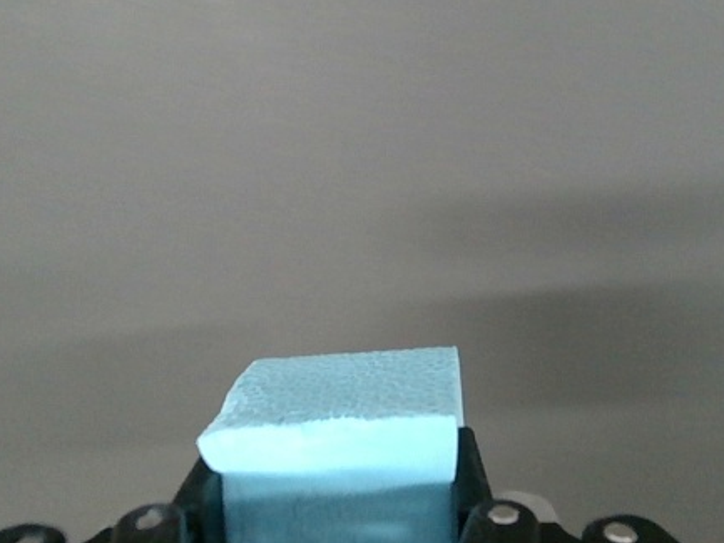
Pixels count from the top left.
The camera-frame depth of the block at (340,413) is 134 millimeters.
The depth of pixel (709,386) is 363 millimeters.
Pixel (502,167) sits 337 millimeters from the camera.
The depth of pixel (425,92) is 329 millimeters.
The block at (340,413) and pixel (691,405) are 306 millimeters apart.
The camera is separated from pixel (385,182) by 342 millimeters.
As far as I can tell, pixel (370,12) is 320 millimeters from the camera.
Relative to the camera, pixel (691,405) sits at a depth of 366 millimeters.
